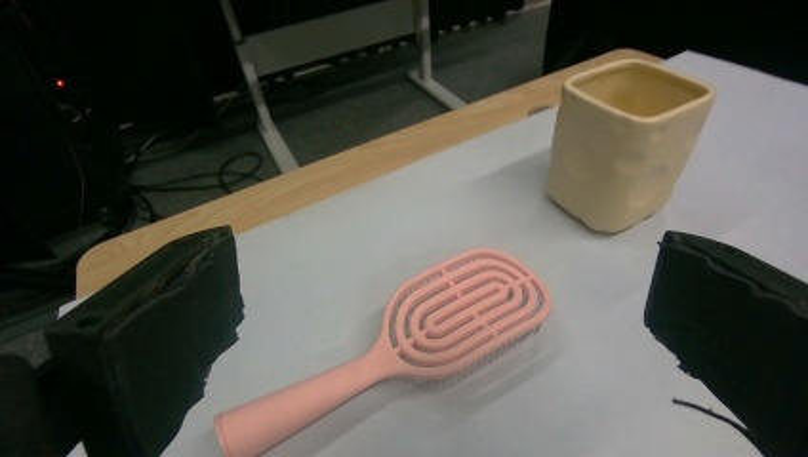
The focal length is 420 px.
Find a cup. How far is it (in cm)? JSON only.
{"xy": [605, 111], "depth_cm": 28.3}
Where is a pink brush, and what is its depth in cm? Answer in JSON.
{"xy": [475, 301], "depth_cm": 27.5}
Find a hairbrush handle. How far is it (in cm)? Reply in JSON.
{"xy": [254, 425], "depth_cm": 22.5}
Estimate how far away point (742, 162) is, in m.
0.400
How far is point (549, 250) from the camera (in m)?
0.341
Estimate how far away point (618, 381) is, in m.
0.258
